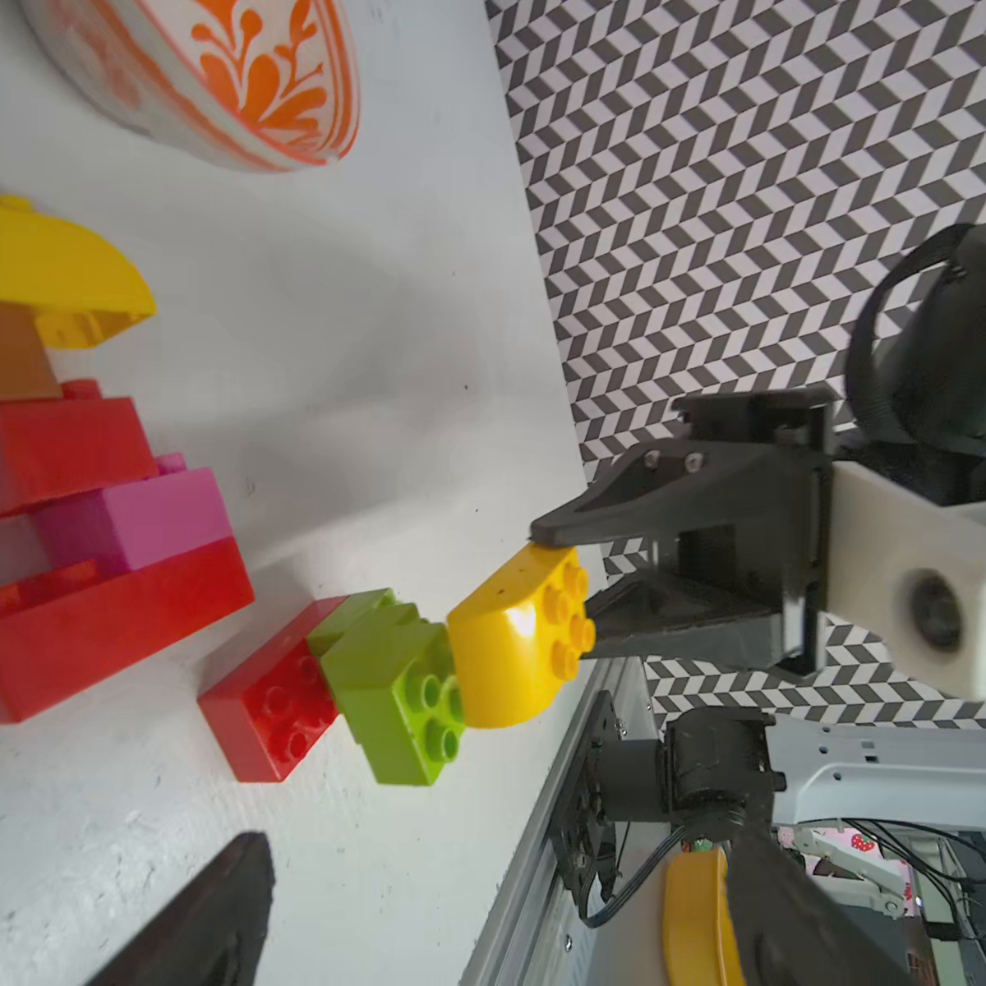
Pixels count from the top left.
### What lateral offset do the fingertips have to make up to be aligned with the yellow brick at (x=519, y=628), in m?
right: 0.012 m

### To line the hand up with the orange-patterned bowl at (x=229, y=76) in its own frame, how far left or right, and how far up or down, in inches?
left: 3.5 in / up: 5.3 in

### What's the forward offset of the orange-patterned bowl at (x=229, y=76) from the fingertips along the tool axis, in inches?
7.3 in

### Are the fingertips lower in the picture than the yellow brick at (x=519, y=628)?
yes

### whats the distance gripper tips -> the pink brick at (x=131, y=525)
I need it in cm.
10.5 cm

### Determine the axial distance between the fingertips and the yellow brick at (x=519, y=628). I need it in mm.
57 mm

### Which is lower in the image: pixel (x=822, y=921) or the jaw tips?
pixel (x=822, y=921)

